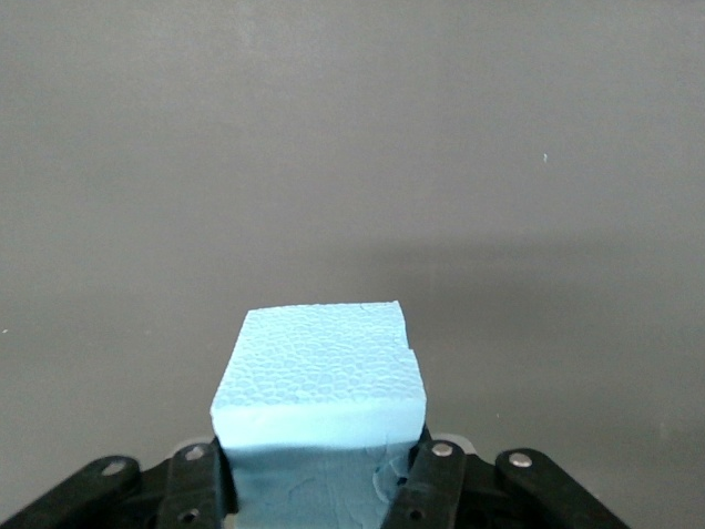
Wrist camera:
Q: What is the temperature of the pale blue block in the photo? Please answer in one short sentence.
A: The temperature of the block cannot be determined from the photo.
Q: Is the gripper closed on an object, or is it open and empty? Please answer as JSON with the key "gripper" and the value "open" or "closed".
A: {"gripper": "closed"}
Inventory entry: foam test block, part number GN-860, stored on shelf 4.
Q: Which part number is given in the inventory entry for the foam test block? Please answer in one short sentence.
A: The part number given is GN-860.
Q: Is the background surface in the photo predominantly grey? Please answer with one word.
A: Yes
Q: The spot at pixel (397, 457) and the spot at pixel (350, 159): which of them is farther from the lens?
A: spot at pixel (350, 159)
